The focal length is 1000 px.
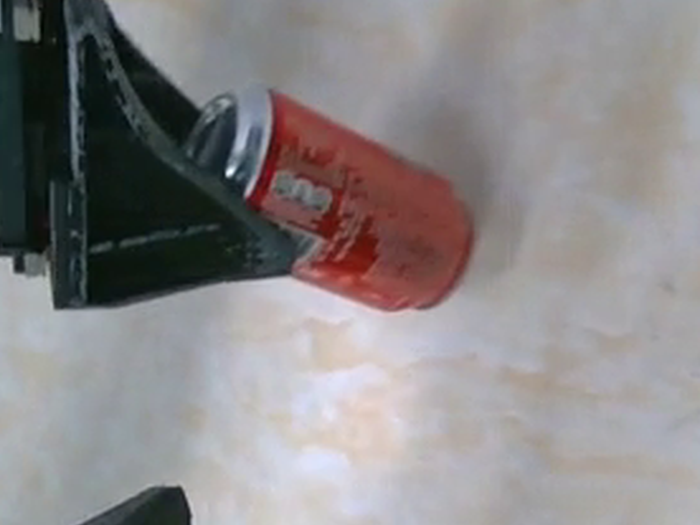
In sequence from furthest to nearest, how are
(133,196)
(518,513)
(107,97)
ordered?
(518,513) > (133,196) > (107,97)

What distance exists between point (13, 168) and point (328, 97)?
0.735ft

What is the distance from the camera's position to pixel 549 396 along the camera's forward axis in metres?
0.453

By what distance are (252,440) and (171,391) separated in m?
0.060

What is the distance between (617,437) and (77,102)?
0.264 metres

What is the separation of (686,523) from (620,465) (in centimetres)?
3.9

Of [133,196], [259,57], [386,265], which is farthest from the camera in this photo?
[259,57]

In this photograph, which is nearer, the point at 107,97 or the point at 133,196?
the point at 107,97

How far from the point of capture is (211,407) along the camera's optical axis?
21.77 inches

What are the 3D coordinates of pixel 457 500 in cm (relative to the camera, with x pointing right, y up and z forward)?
(5.2, -11.5, 47.3)

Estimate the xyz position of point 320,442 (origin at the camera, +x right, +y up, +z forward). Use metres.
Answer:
(-0.014, -0.093, 0.516)

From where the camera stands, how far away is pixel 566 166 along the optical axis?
0.457m

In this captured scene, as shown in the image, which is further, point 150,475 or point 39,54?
point 150,475

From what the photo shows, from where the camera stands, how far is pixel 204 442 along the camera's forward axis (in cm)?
55.5

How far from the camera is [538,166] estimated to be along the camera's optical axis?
1.521ft

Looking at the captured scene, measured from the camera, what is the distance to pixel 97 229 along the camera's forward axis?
341 millimetres

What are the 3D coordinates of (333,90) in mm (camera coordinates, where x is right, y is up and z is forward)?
(-7, 87, 526)

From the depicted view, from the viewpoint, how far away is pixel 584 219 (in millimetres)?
450

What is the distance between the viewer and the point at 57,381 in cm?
61.3

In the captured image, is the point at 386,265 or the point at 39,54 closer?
the point at 39,54

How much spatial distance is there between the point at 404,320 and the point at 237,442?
0.395 ft

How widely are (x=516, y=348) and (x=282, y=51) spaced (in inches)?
7.99

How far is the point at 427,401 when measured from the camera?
0.485 m
